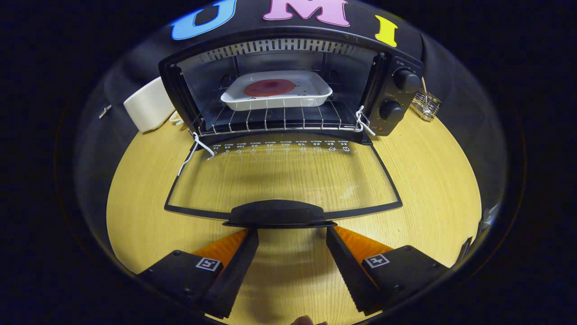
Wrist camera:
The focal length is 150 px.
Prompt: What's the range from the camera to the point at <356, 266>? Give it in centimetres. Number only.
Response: 6.7

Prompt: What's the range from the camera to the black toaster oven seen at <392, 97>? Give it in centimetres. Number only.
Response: 14.1

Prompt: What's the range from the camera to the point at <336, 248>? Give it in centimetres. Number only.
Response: 10.6

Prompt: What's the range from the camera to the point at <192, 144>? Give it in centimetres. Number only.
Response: 24.0

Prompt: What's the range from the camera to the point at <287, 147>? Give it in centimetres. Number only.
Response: 22.7

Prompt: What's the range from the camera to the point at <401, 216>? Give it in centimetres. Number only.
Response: 16.0

